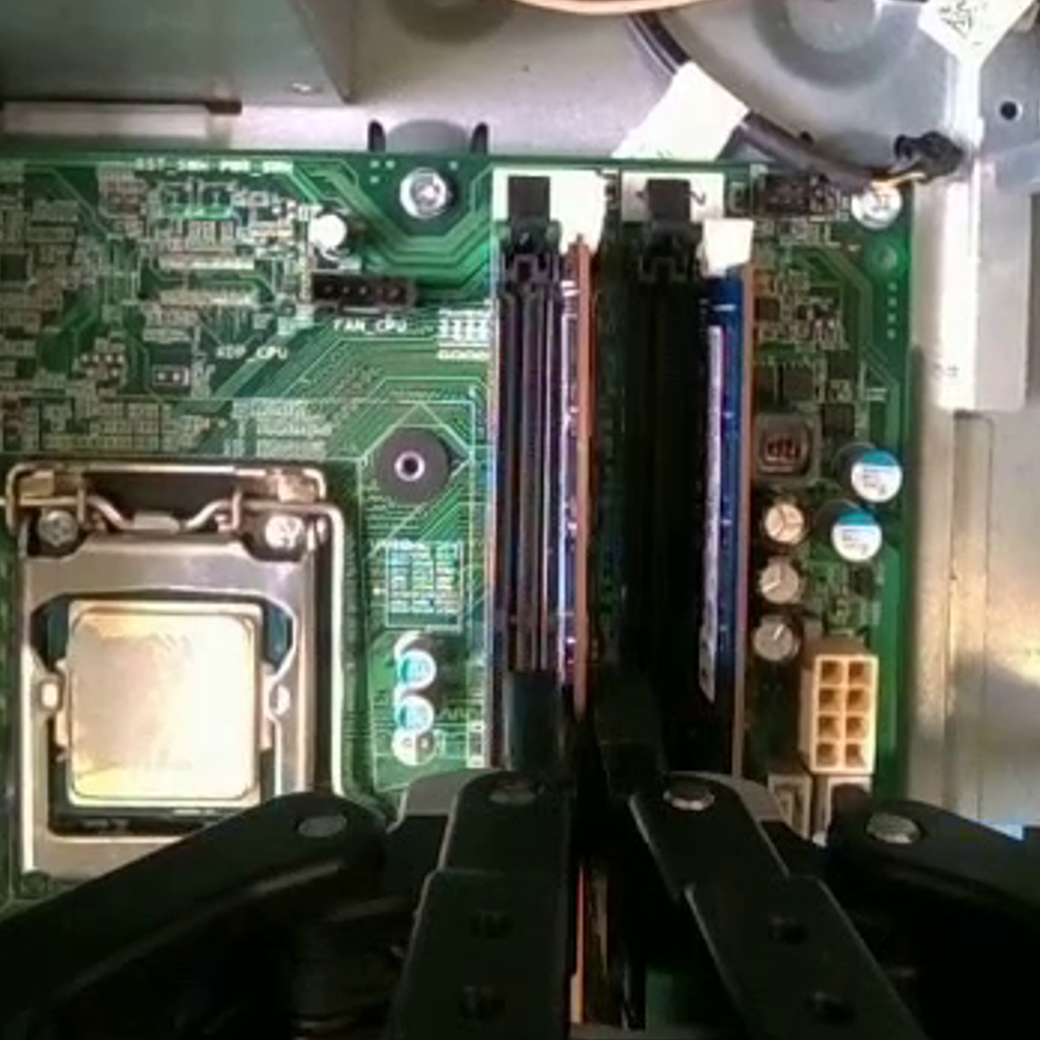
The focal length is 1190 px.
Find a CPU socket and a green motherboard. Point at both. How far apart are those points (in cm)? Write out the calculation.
CPU socket: pixel (177, 581), depth: about 18.4 cm
Green motherboard: pixel (13, 512), depth: about 18.5 cm
Gap across the image: about 2.8 cm
Depth gap = 18.5 - 18.4 = 0.1 cm
Total distance = sqrt(gap across the image^2 + depth gap^2) = sqrt(2.8^2 + 0.1^2) = 2.8 cm
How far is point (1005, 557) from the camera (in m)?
0.208
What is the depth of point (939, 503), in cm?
20.2
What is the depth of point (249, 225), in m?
0.187
